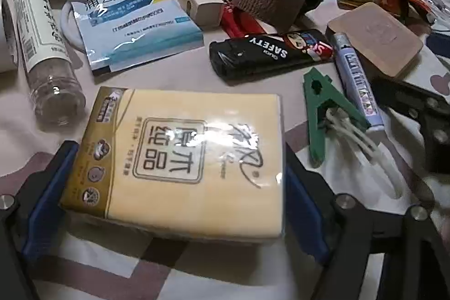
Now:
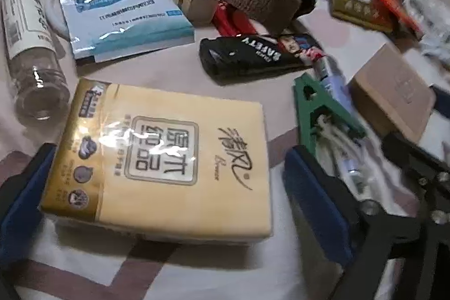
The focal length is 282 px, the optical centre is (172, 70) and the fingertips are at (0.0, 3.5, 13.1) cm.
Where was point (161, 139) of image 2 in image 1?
[169, 139]
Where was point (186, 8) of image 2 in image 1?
[194, 14]
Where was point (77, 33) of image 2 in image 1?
[92, 46]
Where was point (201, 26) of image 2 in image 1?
[210, 30]
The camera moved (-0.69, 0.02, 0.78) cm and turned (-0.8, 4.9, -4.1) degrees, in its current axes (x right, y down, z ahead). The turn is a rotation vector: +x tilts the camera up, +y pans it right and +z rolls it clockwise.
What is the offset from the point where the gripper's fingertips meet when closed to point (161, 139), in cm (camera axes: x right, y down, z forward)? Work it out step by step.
Match in image 1: (169, 139)
Lens distortion: small
Corrected for the turn = (169, 139) rotated by (0.8, -4.9, 4.1) degrees = (140, 134)
Parallax in x = 140 - 161 = -21 px
Pixels from centre = 140 - 172 = -32 px
Depth = (focal length * move right - pixels from centre * move ahead) / parallax = (282 * (-0.69) - (-32) * 0.78) / (-21) = (-194.58 - (-24.96)) / (-21) = -169.62 / (-21) = 8.1 cm
Right of the camera = (x - centre x) * depth / focal length = (161 - 172) * 8.1 / 282 = -0.3 cm
Down from the camera = (y - centre y) * depth / focal length = (139 - 70) * 8.1 / 282 = 2.0 cm
From the fingertips = (right, down, depth) - fingertips = (-0.3, 2.0, 8.1) - (0.0, 3.5, 13.1) = (-0.3, -1.5, -5.0) cm
Between the fingers? no
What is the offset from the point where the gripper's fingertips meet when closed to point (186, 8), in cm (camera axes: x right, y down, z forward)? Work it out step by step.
Match in image 1: (194, 14)
Lens distortion: too large to triangulate
Depth by eye: about 16.5 cm
Right of the camera = (x - centre x) * depth / focal length = (186 - 172) * 16.5 / 282 = 0.8 cm
Down from the camera = (y - centre y) * depth / focal length = (8 - 70) * 16.5 / 282 = -3.6 cm
From the fingertips = (right, down, depth) - fingertips = (0.8, -3.6, 16.5) - (0.0, 3.5, 13.1) = (0.8, -7.1, 3.4) cm
Between the fingers? no
